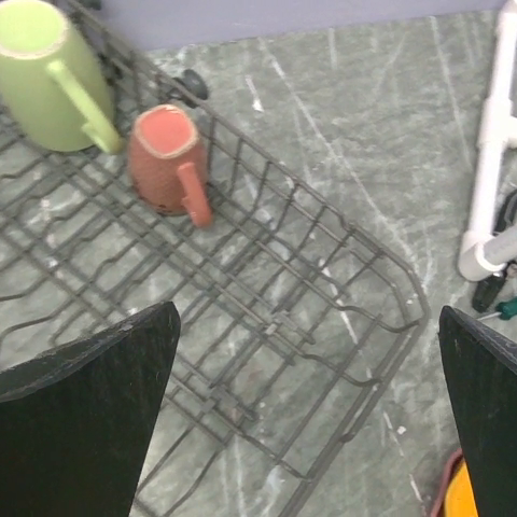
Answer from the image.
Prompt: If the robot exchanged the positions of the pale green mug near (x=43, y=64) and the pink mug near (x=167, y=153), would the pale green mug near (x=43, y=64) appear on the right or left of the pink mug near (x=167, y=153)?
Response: right

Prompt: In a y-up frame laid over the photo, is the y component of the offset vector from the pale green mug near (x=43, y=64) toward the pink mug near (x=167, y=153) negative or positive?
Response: negative

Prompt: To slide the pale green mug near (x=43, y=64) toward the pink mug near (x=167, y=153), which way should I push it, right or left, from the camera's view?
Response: right

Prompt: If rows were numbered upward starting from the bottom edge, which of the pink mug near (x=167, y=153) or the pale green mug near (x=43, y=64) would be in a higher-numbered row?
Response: the pale green mug

